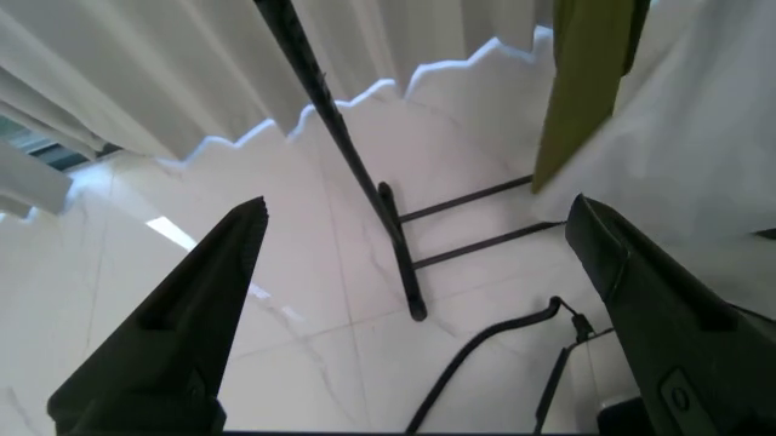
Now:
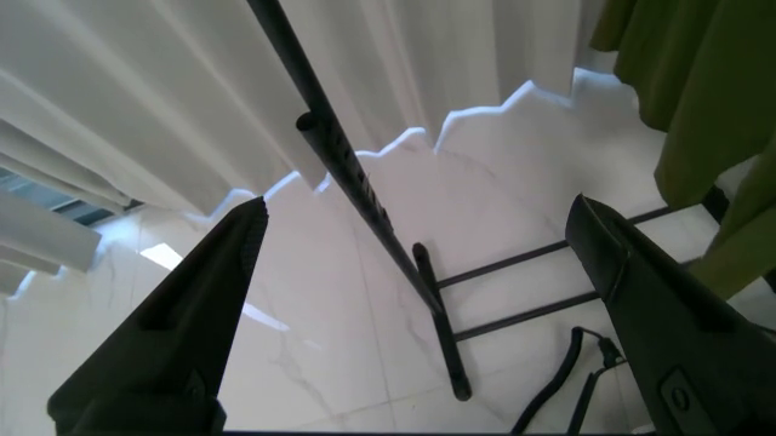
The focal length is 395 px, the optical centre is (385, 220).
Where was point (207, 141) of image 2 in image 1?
[181, 79]
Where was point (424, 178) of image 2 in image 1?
[392, 126]
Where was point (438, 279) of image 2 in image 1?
[400, 214]
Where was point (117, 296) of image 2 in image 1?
[89, 237]
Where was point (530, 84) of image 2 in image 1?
[495, 40]
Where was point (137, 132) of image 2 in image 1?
[110, 66]
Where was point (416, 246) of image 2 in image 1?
[381, 185]
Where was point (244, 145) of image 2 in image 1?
[217, 87]
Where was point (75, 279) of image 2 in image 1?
[46, 221]
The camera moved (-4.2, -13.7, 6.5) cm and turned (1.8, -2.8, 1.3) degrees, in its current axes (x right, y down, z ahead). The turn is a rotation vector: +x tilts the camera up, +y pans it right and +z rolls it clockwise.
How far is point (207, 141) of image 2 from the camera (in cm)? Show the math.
In image 1: (181, 79)
Lens distortion: small
With the camera's turn undone = (181, 79) rotated by (-1.8, 2.8, -1.3) degrees = (204, 100)
Shift in y = 100 - 141 = -41 px
Pixels from centre = 100 - 220 = -120 px
Depth = (focal length * move down - pixels from centre * move ahead) / shift = (395 * (-13.7) - (-120) * 6.5) / (-41) = (-5411.5 - (-780)) / (-41) = -4631.5 / (-41) = 113.0 cm
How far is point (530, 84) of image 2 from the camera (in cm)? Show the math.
In image 1: (495, 40)
Lens distortion: small
With the camera's turn undone = (495, 40) rotated by (-1.8, 2.8, -1.3) degrees = (510, 50)
Shift in y = 50 - 84 = -34 px
Pixels from centre = 50 - 220 = -170 px
Depth = (focal length * move down - pixels from centre * move ahead) / shift = (395 * (-13.7) - (-170) * 6.5) / (-34) = (-5411.5 - (-1105)) / (-34) = -4306.5 / (-34) = 126.7 cm
